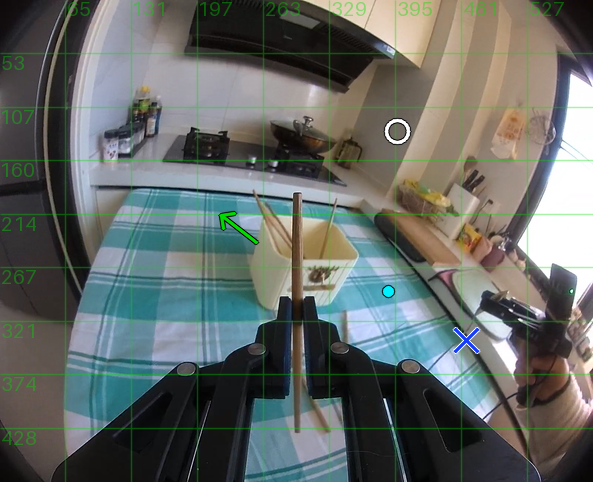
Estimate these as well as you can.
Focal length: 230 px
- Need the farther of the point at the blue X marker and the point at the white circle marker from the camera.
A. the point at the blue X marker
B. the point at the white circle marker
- B
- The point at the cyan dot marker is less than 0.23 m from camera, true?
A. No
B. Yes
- A
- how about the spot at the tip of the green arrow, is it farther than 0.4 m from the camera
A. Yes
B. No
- A
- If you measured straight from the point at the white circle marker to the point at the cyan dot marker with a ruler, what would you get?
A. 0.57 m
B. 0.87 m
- B
